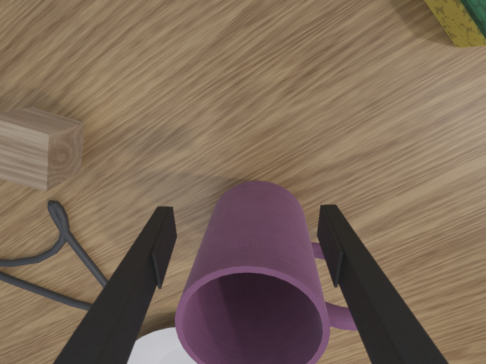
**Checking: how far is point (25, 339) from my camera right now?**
approx. 0.277 meters

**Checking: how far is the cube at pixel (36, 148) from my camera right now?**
approx. 0.170 meters

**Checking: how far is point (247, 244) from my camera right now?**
approx. 0.133 meters

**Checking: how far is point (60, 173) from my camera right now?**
approx. 0.187 meters

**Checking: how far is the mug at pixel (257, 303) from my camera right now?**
approx. 0.187 meters

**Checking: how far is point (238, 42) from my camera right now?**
approx. 0.175 meters

